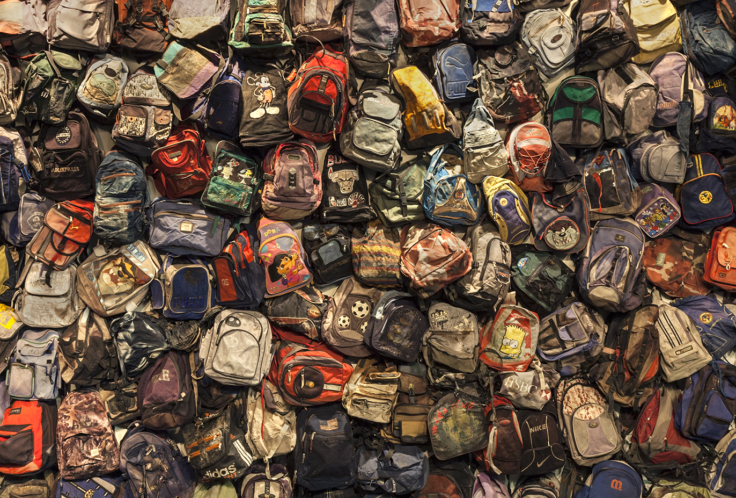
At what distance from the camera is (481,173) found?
4.55 metres

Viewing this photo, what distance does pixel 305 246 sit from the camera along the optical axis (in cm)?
470

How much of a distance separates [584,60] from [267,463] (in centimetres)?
346

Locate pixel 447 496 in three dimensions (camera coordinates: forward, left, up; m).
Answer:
(4.61, -0.54, -1.68)

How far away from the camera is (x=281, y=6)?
4.55 metres

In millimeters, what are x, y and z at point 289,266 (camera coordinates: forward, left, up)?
(4564, 510, -115)

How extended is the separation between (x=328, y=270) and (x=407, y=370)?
0.89m

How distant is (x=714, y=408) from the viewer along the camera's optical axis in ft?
14.8

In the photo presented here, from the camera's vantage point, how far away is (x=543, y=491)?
15.2 ft

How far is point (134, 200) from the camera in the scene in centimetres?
457

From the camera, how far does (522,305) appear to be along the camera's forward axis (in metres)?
4.73

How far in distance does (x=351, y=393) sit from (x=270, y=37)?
2.35m

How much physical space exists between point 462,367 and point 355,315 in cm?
79

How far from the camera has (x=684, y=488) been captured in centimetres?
458

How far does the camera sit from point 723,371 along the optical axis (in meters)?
4.60

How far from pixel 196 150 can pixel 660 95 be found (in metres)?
3.12

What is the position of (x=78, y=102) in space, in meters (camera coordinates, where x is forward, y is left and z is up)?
(4.71, 1.89, 0.95)

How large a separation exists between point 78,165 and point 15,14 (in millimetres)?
1011
